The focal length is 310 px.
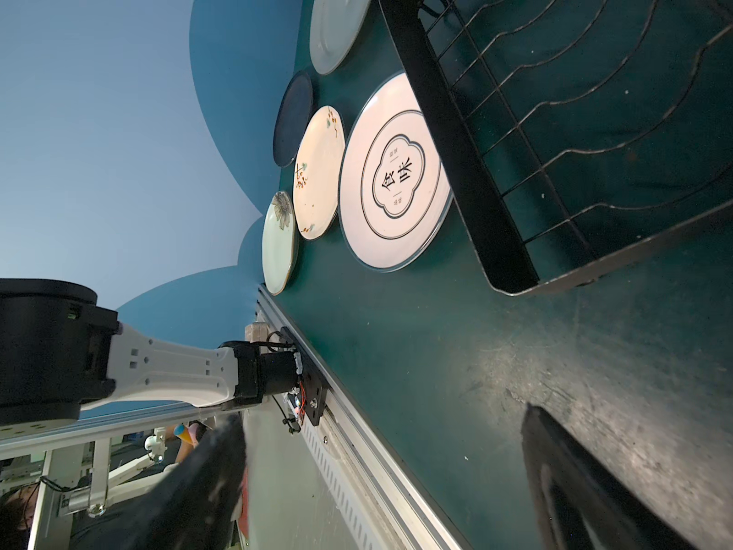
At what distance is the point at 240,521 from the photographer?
83.7 cm

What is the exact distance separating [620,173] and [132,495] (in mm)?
1590

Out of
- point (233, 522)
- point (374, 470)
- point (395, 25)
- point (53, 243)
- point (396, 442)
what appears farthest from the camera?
point (233, 522)

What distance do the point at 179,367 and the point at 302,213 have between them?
0.29 m

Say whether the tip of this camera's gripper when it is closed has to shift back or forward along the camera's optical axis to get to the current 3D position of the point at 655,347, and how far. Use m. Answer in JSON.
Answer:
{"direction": "forward", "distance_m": 0.065}

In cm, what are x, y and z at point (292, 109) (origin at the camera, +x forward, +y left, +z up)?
(61.2, 15.0, 31.7)

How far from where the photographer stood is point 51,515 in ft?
2.39

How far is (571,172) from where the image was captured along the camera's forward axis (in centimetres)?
19.4

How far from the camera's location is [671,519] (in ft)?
0.52

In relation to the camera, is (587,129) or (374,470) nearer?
(587,129)

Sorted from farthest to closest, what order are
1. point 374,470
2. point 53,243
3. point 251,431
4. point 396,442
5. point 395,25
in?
point 251,431, point 53,243, point 374,470, point 396,442, point 395,25

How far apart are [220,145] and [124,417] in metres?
0.59

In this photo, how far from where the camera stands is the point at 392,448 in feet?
1.14

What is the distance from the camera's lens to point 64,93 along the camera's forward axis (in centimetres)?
53.2

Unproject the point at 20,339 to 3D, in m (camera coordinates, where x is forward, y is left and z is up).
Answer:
(0.213, 0.226, -0.039)

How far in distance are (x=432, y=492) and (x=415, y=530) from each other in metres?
0.05

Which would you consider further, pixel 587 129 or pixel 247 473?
pixel 247 473

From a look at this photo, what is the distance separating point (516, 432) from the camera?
0.739 ft

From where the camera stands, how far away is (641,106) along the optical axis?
16.3 cm

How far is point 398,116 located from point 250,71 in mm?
499

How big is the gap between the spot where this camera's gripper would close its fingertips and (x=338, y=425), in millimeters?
384

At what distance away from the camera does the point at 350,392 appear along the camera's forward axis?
1.380 ft

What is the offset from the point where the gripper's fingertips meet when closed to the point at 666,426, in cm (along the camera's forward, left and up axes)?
(6.2, -15.2, -2.9)

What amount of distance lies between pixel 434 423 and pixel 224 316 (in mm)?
641

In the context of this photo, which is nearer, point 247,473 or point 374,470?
point 374,470

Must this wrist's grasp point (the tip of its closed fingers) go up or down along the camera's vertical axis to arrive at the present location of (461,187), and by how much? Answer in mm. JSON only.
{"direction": "up", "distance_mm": 96}

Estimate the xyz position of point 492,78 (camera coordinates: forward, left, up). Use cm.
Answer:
(22.8, -9.8, 14.4)
